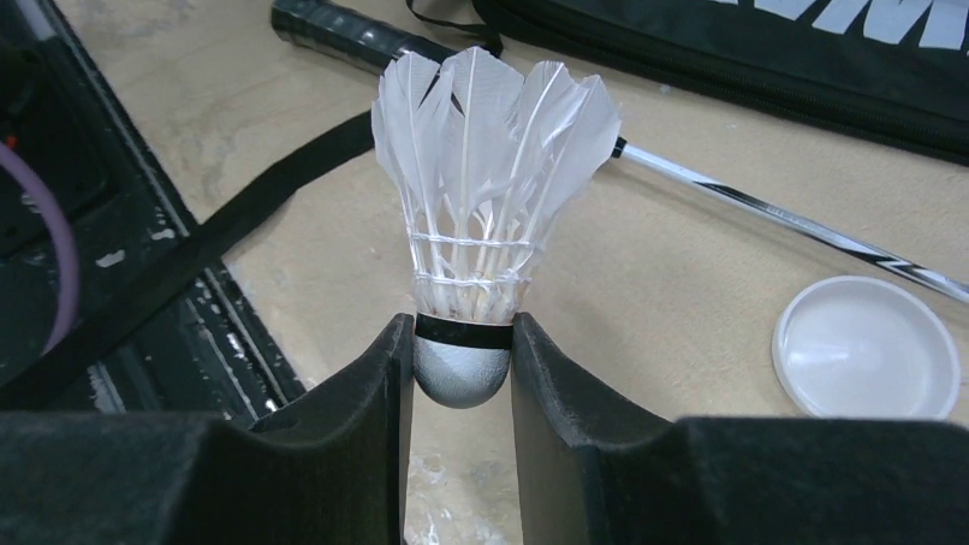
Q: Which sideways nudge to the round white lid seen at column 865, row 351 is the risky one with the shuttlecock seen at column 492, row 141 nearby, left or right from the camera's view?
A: Left
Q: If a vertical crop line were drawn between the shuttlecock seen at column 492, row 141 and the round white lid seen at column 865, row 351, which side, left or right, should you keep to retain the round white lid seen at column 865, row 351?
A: Right
